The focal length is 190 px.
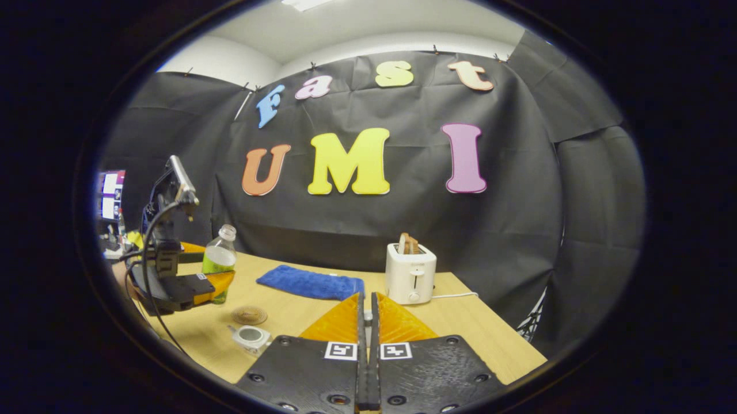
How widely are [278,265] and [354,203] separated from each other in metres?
0.454

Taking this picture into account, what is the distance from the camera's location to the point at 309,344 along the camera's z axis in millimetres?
66

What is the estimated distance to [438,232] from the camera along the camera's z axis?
65.9 centimetres

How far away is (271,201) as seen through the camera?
829 mm

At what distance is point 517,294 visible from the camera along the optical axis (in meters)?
0.541

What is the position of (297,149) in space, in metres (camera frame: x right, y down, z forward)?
(-0.326, -0.404, 0.788)

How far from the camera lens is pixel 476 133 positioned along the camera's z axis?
551 mm

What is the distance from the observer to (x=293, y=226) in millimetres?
805

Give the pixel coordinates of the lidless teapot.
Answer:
(251, 335)

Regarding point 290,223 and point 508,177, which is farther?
point 290,223

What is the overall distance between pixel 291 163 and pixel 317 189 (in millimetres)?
218

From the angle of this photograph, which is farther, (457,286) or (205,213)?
(205,213)

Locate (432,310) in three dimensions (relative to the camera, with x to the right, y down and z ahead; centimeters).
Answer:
(17.8, 26.2, 44.0)

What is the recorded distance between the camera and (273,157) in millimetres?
822

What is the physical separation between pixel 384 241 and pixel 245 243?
79.9cm

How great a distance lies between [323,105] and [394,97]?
35.0 centimetres

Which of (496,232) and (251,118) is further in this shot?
(251,118)

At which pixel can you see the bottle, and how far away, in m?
[219,258], 0.268 m

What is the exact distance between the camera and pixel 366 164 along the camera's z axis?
700mm
